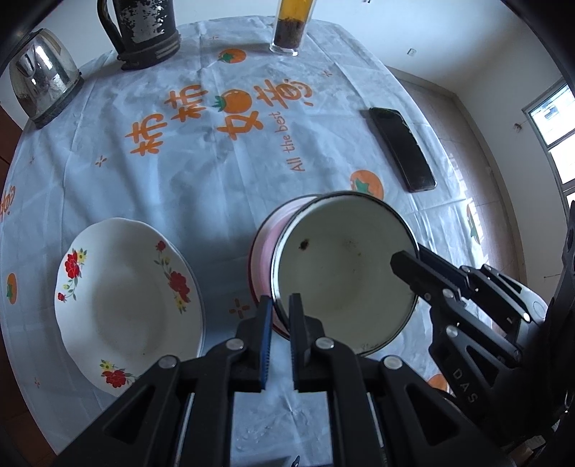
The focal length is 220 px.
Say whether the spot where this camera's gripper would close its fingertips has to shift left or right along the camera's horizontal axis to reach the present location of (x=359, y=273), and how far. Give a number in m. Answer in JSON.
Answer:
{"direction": "right", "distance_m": 0.060}

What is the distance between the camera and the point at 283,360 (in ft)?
0.670

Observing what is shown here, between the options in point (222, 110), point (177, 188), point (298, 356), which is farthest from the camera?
point (222, 110)

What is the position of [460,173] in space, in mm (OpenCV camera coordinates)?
(1723, -694, 1496)

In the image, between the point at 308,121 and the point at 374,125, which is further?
the point at 374,125

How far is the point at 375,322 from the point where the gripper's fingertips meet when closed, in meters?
0.072

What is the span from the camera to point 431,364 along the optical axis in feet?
0.753

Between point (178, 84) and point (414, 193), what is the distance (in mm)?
406

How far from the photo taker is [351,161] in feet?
0.874

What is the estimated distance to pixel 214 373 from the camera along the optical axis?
61mm

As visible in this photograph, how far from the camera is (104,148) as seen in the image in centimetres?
21.4

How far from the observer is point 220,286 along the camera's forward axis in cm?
20.9

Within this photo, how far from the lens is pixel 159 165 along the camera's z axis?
0.222m

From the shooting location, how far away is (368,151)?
10.89 inches

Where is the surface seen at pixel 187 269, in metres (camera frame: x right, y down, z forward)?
(-0.076, 0.019, 0.165)

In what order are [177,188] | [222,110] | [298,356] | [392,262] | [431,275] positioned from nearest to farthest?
[298,356]
[431,275]
[392,262]
[177,188]
[222,110]

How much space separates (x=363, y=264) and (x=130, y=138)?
1.045ft

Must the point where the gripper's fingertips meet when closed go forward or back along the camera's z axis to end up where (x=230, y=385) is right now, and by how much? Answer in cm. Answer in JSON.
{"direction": "back", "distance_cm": 7.0}

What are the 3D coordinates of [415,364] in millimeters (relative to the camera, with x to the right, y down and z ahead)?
(183, 163, 226)

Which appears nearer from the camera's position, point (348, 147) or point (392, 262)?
point (392, 262)

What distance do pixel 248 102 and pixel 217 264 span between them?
0.744ft

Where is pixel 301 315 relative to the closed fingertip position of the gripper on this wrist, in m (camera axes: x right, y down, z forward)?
(0.010, -0.003, -0.034)

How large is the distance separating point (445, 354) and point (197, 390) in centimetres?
10.4

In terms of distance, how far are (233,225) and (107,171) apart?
194 millimetres

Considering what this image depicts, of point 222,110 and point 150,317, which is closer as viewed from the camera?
point 150,317

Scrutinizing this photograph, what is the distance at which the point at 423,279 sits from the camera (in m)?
0.112

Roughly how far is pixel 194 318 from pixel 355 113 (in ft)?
1.159
